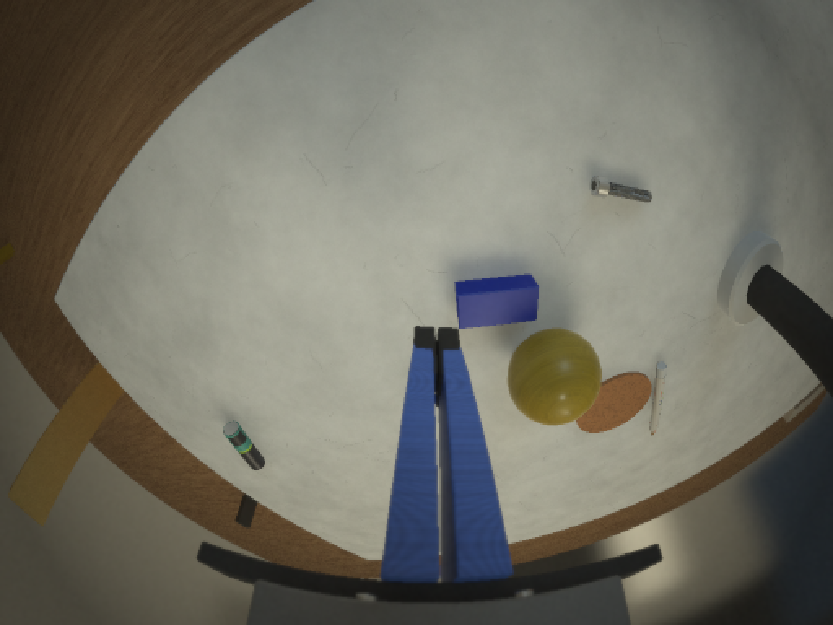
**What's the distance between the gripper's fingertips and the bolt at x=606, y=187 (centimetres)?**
13.2

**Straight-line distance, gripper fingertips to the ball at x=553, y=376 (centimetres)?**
8.2

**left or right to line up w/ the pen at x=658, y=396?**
right

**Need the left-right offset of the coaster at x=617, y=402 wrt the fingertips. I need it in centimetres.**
right 18.7

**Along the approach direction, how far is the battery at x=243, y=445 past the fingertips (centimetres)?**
5.0

